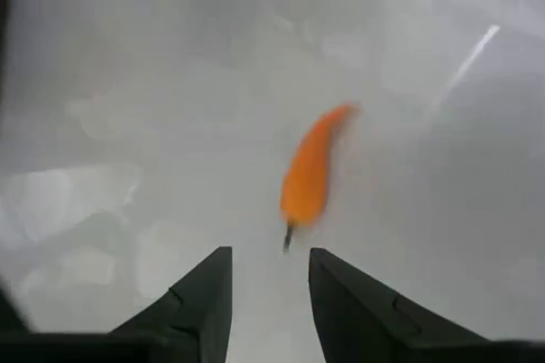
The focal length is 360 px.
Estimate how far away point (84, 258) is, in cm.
26.9
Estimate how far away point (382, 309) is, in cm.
6.8
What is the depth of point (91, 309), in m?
0.28
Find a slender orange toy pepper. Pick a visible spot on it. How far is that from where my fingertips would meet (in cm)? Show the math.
Where the fingertips would meet: pixel (276, 259), depth ~ 10.9 cm
Slender orange toy pepper: pixel (305, 185), depth ~ 14.8 cm
Forward = object depth - fingertip depth = 14.8 - 10.9 = 3.9 cm
Right of the fingertips ~ 1.6 cm
Down from the fingertips ~ -2.4 cm
Total distance = sqrt(forward**2 + right**2 + down**2) = sqrt(3.9**2 + 1.6**2 + (-2.4)**2) = 4.9 cm
